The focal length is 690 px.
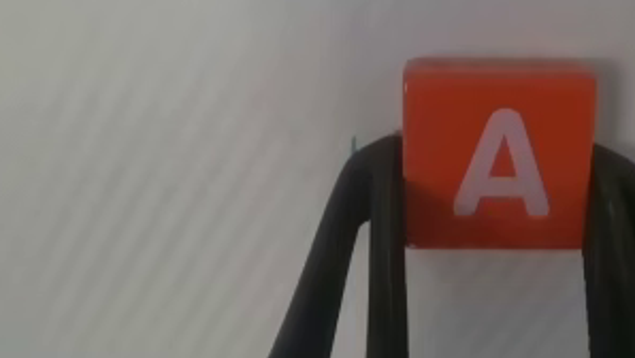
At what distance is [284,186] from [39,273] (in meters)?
0.052

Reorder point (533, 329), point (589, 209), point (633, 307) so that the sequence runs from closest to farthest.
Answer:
1. point (633, 307)
2. point (589, 209)
3. point (533, 329)

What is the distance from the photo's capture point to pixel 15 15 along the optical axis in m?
0.129

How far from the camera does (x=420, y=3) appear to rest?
0.117 metres

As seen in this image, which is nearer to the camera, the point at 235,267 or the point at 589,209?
the point at 589,209

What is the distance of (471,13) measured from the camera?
0.116 m

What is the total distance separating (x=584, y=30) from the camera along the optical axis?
114mm

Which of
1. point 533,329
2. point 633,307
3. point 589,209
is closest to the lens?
point 633,307

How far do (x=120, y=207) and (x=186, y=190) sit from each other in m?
0.013

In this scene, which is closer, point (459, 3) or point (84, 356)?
point (459, 3)

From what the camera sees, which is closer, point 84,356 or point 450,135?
point 450,135

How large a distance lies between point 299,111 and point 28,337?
0.242ft

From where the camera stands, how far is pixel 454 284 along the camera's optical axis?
132 millimetres

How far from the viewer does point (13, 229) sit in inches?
5.59

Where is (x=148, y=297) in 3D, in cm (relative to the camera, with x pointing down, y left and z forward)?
(2.3, 3.2, 14.3)

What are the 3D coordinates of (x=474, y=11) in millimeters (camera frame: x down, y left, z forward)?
(-28, -27, 116)

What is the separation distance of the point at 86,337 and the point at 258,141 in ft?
0.183

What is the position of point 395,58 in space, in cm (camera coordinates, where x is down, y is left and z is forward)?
(-2.1, -1.4, 12.1)

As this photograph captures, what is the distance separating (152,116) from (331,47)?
0.035 metres

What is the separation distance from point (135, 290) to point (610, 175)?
9.3cm

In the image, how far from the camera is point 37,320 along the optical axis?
0.486ft

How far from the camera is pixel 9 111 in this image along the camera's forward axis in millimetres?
135

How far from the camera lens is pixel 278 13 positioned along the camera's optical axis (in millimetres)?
121
